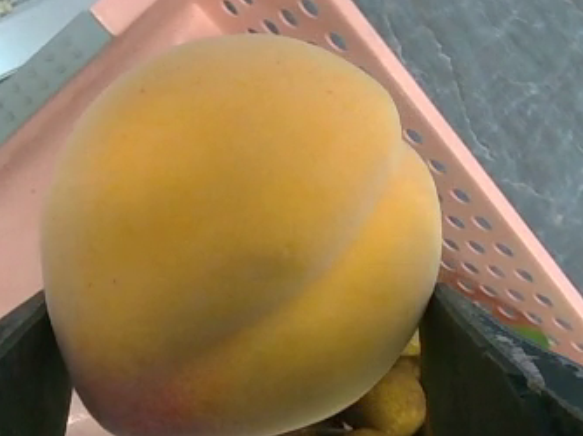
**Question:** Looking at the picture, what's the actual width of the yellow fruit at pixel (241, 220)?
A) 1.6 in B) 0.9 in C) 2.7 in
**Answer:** C

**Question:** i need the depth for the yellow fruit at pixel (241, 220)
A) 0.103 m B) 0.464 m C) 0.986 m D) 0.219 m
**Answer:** A

